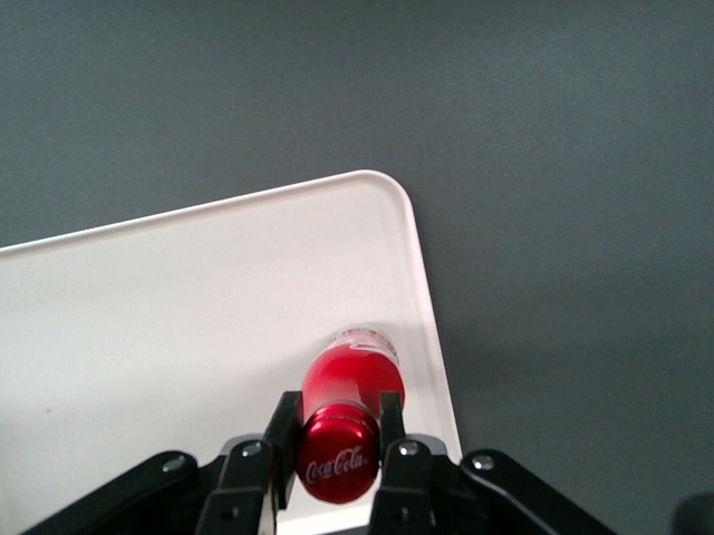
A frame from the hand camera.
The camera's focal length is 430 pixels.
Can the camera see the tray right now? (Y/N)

Y

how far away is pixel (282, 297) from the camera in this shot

~0.318 m

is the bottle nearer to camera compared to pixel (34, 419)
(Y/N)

Y

